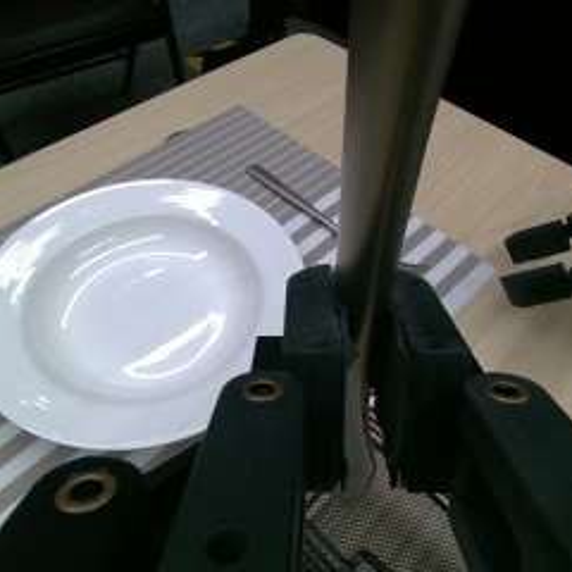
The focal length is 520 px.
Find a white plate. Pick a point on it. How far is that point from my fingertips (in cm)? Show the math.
Where the fingertips would meet: at (356, 320), depth: about 11.4 cm
White plate: at (127, 294), depth: about 36.1 cm
Ahead = object depth - fingertip depth = 36.1 - 11.4 = 24.7 cm
Right of the fingertips: about -13.9 cm
Down from the fingertips: about -0.2 cm
Total distance = sqrt(ahead^2 + right^2 + down^2) = sqrt(24.7^2 + (-13.9)^2 + (-0.2)^2) = 28.3 cm
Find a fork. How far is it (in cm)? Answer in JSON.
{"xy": [265, 177], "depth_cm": 45.5}
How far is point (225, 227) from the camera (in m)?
0.38
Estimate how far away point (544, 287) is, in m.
0.32
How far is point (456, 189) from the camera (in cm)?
46.8
